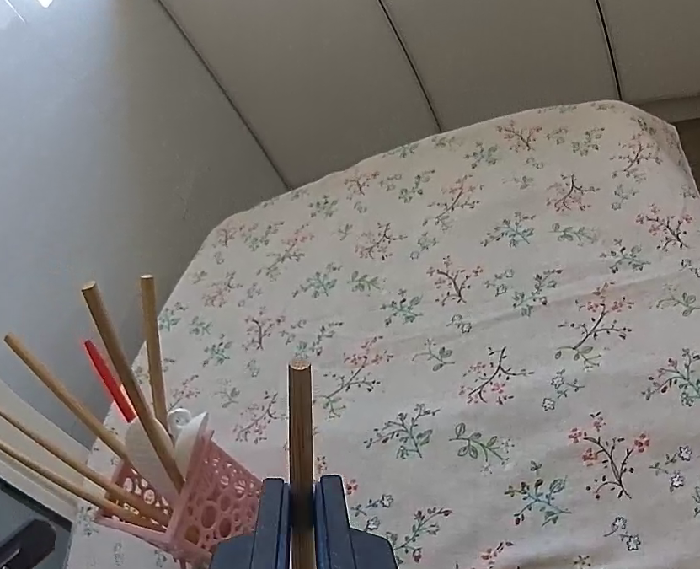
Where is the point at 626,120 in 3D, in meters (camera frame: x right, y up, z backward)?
(0.311, 0.194, -0.504)

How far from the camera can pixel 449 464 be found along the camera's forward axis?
1.076 feet

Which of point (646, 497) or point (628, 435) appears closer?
point (646, 497)

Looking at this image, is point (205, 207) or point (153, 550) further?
point (205, 207)

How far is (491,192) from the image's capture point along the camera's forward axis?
51.3cm

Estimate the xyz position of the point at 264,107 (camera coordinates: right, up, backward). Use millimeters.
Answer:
(-184, 403, -1108)

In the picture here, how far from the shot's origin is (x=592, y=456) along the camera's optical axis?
0.287 m

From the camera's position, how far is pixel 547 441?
0.308 meters

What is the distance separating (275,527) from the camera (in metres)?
0.096

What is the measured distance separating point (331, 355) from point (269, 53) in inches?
31.22

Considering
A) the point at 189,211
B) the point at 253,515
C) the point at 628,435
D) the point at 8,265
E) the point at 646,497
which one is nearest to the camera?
the point at 646,497

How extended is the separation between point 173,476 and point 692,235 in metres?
0.433

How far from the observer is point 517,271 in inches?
16.86

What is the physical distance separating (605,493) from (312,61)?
0.972m

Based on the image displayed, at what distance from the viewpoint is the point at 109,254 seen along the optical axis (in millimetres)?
720

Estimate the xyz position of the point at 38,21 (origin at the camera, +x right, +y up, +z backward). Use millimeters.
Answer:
(-478, 448, -644)

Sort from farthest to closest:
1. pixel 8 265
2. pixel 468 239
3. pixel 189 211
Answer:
pixel 189 211 > pixel 8 265 > pixel 468 239

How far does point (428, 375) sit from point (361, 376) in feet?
0.193

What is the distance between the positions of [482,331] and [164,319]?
37.5cm

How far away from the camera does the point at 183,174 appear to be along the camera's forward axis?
913 millimetres

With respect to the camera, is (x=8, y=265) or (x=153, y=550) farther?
(x=8, y=265)

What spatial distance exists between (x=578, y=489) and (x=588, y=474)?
0.039ft

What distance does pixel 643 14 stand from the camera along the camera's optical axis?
0.788m
